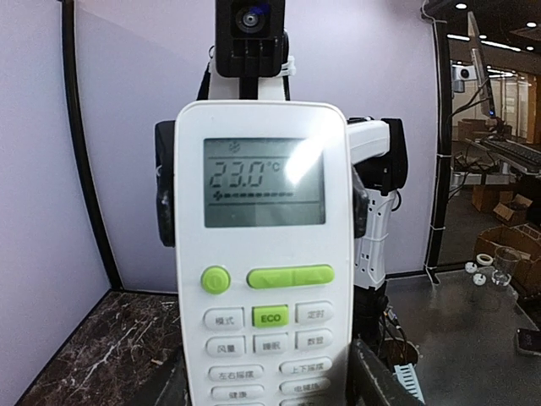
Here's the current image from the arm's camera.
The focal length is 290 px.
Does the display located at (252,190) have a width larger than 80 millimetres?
No.
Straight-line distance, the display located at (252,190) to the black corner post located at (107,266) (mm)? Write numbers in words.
Nine hundred sixty-six millimetres.
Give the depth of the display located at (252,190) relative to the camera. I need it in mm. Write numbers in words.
Eighty-five millimetres.
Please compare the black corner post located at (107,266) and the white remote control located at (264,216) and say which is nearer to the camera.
The white remote control.
